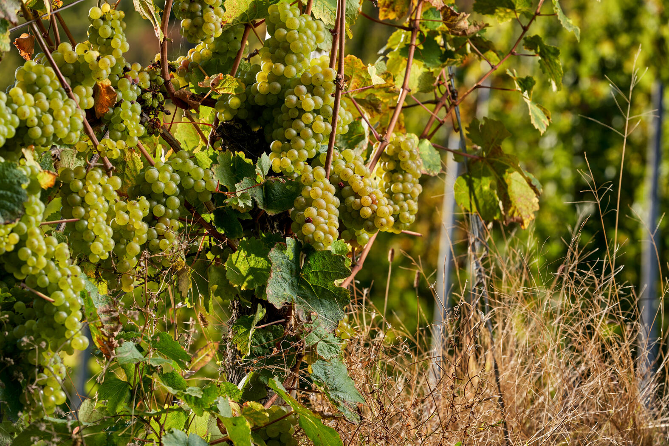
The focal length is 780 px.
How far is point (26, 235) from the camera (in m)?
0.637
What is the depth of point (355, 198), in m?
0.810
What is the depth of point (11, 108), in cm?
63.1
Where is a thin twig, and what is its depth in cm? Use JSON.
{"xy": [385, 23], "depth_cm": 93.3}
